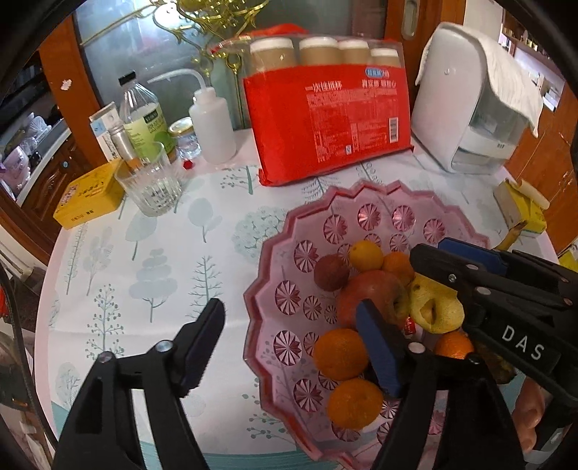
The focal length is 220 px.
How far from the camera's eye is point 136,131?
0.873 ft

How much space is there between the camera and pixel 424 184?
1.040 ft

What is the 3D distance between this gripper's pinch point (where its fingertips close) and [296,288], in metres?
0.06

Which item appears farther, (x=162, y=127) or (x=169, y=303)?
(x=162, y=127)

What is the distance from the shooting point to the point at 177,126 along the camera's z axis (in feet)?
1.04

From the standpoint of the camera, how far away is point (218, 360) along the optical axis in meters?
0.19

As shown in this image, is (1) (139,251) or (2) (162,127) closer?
(1) (139,251)

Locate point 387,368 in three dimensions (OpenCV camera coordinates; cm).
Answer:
(3.9, 4.7, 7.0)

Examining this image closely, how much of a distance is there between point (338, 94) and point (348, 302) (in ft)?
0.81

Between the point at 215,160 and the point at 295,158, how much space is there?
155mm

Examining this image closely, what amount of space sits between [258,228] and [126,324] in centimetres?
21.3

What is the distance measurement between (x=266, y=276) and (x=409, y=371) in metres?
0.13

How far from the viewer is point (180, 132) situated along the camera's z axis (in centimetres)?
31.2

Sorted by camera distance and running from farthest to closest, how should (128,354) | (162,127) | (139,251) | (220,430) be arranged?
(162,127), (139,251), (128,354), (220,430)

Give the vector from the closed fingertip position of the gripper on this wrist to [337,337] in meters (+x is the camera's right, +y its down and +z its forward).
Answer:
(0.037, 0.034, 0.022)

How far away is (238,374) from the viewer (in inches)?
7.39

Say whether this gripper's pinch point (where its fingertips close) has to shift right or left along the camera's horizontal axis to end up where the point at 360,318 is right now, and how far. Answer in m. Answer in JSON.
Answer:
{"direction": "right", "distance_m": 0.038}

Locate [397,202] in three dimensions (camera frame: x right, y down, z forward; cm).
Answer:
(12.2, -4.7, 22.2)

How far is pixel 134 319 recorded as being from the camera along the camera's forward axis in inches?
8.34

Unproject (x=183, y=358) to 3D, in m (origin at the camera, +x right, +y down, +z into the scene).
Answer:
(-0.038, 0.042, 0.068)

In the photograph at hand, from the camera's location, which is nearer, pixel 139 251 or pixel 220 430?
pixel 220 430

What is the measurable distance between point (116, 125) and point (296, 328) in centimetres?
44.2

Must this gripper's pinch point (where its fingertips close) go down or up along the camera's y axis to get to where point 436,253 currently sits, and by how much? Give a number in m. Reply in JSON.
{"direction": "up", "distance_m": 0.029}

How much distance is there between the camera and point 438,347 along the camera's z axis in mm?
153

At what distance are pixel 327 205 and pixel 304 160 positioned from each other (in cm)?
9.9

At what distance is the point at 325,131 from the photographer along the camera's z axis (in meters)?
0.26

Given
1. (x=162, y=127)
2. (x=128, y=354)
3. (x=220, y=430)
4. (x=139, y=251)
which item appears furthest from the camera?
(x=162, y=127)
